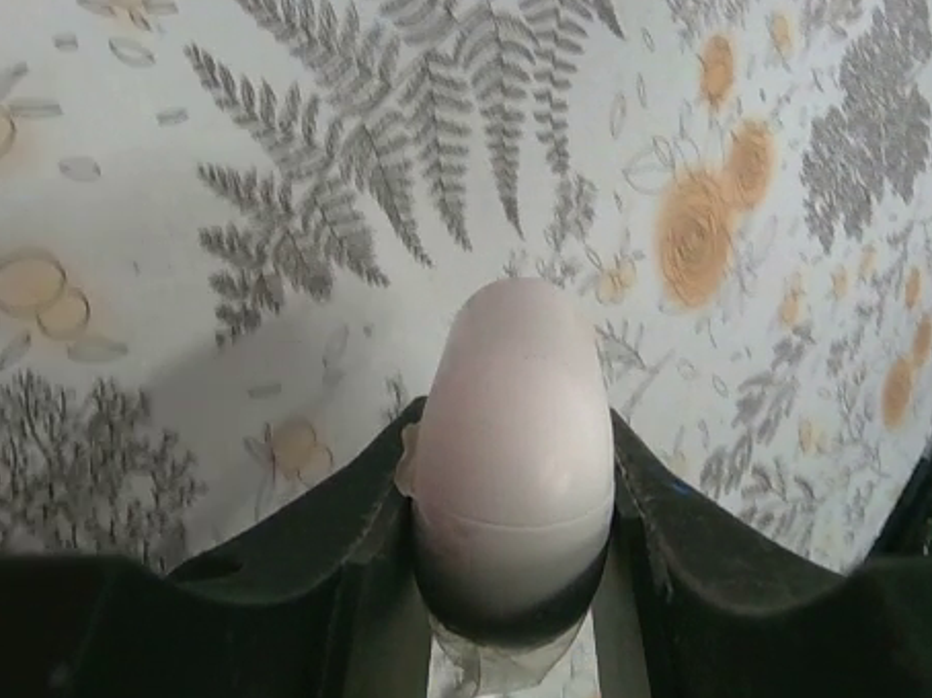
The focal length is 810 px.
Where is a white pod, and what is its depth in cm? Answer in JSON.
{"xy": [510, 489], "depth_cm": 8.7}
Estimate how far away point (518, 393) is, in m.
0.094
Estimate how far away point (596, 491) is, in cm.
9.6
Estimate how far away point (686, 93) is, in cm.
25.3
